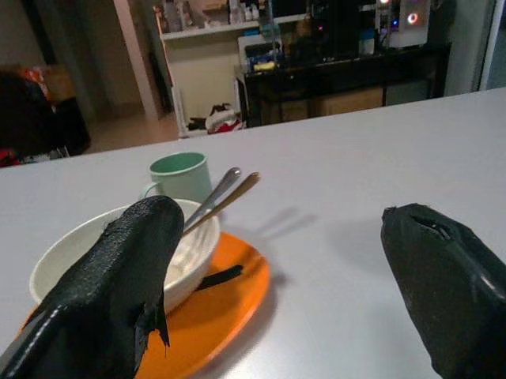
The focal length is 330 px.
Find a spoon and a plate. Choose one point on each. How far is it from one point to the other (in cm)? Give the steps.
Spoon: at (232, 174), depth ≈ 33.2 cm
Plate: at (204, 324), depth ≈ 27.5 cm
Difference in the image plane ≈ 13.2 cm
Depth difference = 33.2 − 27.5 = 5.7 cm
Straight-line distance = √(difference in the image plane² + depth difference²) = √(13.2² + 5.7²) = 14.4 cm
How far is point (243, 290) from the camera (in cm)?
29.9
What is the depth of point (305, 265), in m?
0.332
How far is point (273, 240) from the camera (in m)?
0.376
